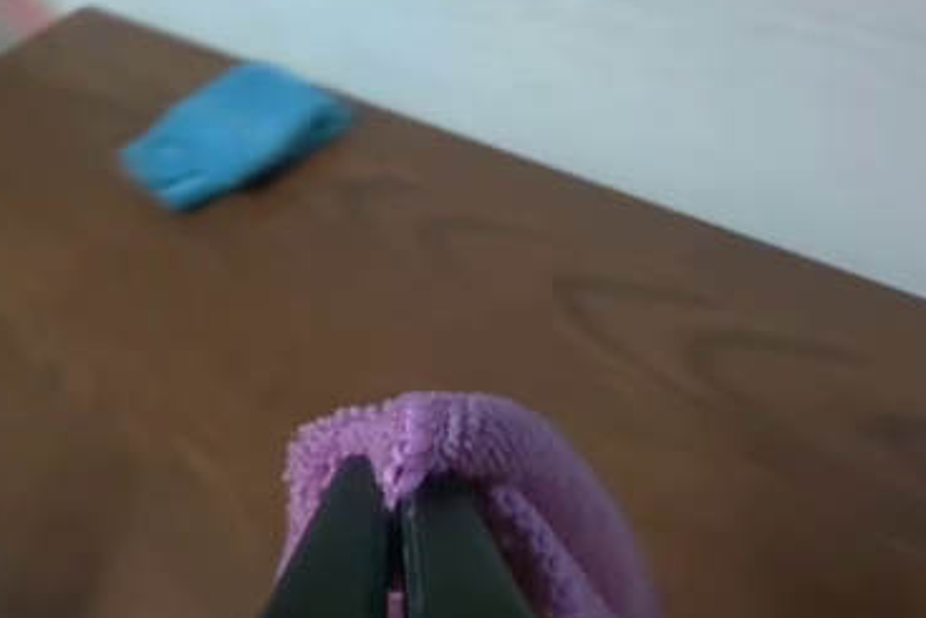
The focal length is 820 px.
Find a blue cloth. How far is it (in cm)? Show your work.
Position in the image: (258, 117)
Edges: (147, 185), (311, 86)
Apparent size = √((311 − 147)² + (185 − 86)²) = 192 px
True size ≈ 16.2 cm
Distance from the camera = focal length × true size ÷ apparent size = 820 × 16.2 ÷ 192 = 69.2 cm
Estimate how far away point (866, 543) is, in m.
0.399
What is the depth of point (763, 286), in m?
0.525
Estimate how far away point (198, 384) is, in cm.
54.1
